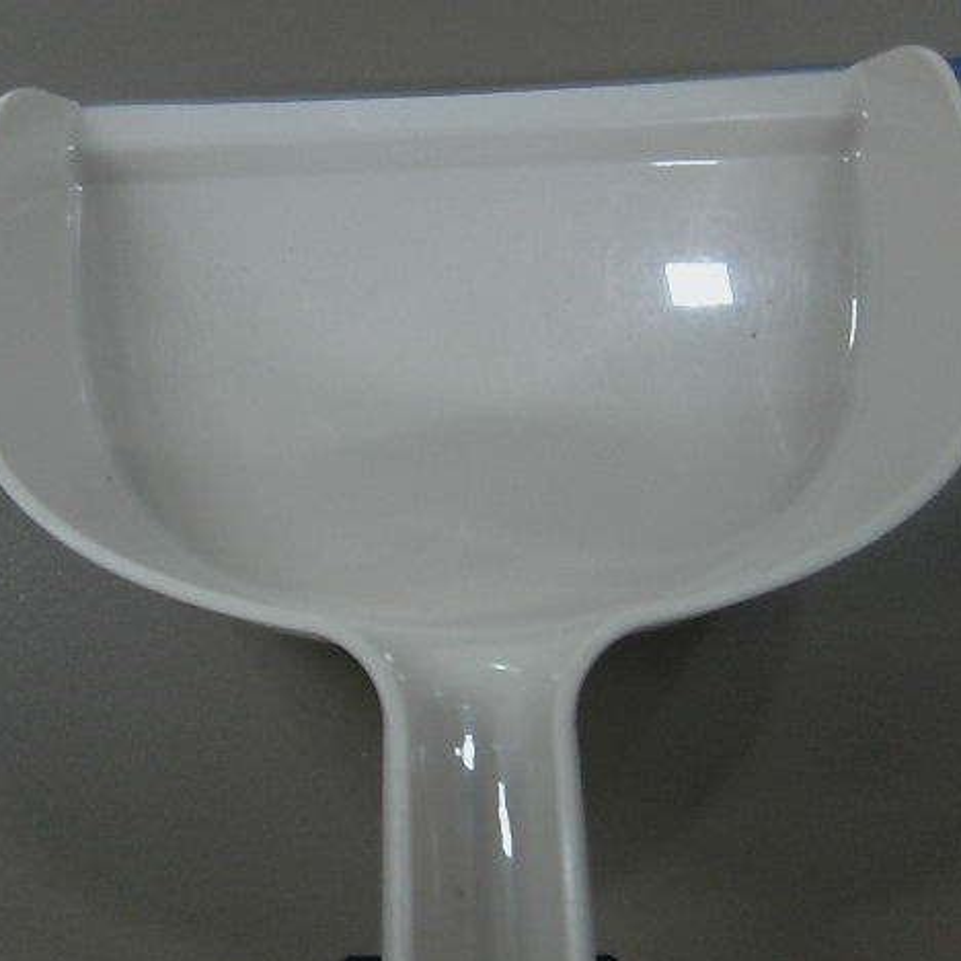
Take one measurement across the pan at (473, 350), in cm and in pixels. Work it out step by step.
Actual size ≈ 15.4 cm
Edge pixels: (69, 547), (918, 508)
Apparent size = √((918 − 69)² + (547 − 508)²) = 850 px
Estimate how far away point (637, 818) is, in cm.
22.4
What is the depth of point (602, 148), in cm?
26.1
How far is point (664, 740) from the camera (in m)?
0.230
